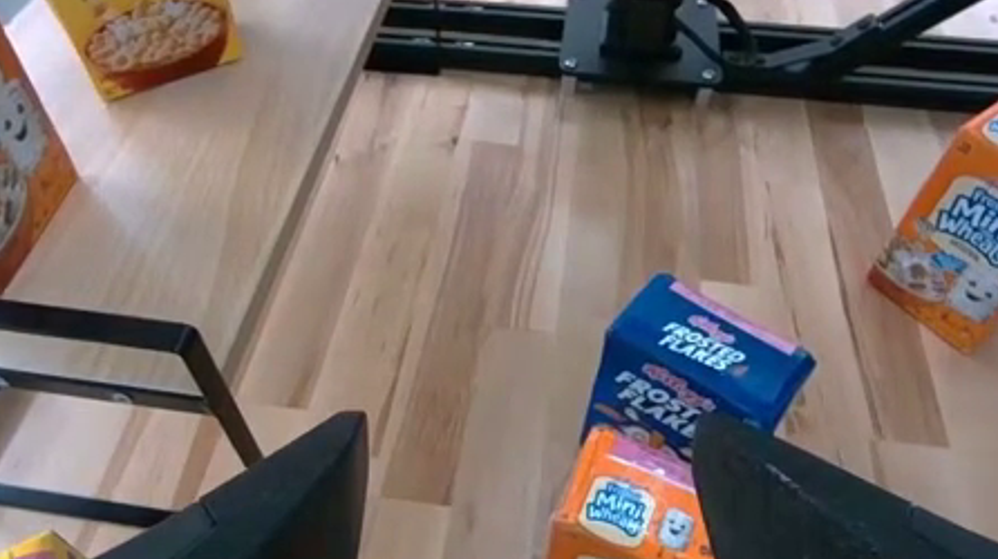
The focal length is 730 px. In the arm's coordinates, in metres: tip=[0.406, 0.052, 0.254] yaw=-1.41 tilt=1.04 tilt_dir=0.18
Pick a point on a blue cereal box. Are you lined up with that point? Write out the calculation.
Blue cereal box: at (690, 361)
Where the gripper would land, going straight down: below the image
Error right in the image ≈ 0.069 m
Error up in the image ≈ 0.114 m
Image right, in the arm's axes = (cos(yaw), sin(yaw)) = (cos(-1.41), sin(-1.41)) = (0.160, -0.987)
Image up, in the arm's axes = (-sin(yaw), cos(yaw)) = (0.987, 0.160)
Move = error right × image right + error up × image up = 0.069 × (0.160, -0.987) + 0.114 × (0.987, 0.160) = (0.124, -0.050) m
Target = tip + move = (0.406, 0.052) + (0.124, -0.050) = (0.530, 0.002) m
Distance to move = √(0.124² + (-0.050)²) = 0.134 m
Lined up (within 0.02 m)? 0.134 ≥ 0.02, so no
